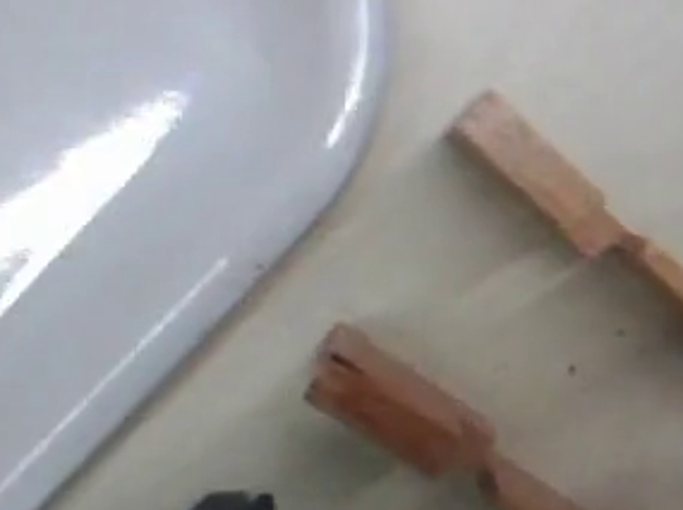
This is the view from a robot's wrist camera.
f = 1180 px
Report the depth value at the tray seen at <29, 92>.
155 millimeters from the camera.
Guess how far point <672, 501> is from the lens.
156 millimeters.
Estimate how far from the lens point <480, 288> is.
Depth: 156 millimeters.
